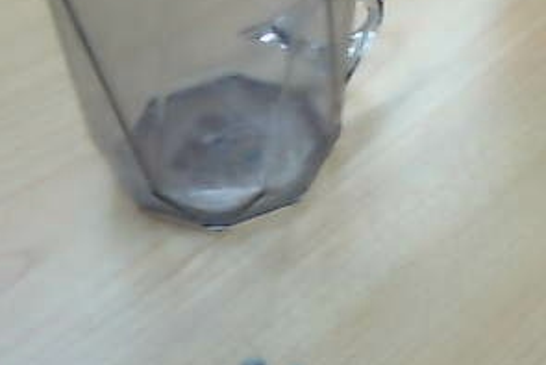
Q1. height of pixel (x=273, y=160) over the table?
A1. 0.024 metres

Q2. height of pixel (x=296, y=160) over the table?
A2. 0.020 metres

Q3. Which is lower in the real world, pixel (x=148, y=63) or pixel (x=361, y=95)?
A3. pixel (x=361, y=95)

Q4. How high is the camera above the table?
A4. 0.191 metres

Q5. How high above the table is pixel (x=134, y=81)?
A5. 0.058 metres

